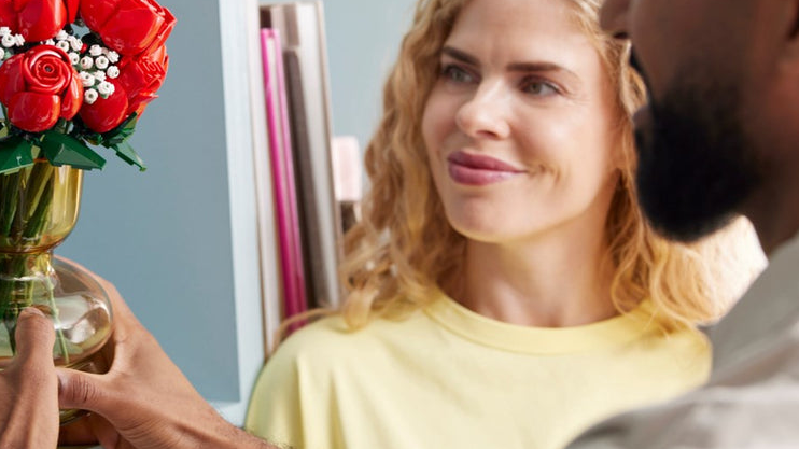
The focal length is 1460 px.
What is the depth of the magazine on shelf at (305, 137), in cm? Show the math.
Opposite edges: (289, 1), (317, 309)
Actual size ≈ 35.1 cm
Size in the image = √((317 - 289)² + (309 - 1)²) = 309 px
Distance from the camera = focal length · actual size / size in the image = 1460 · 35.1 / 309 = 165.8 cm
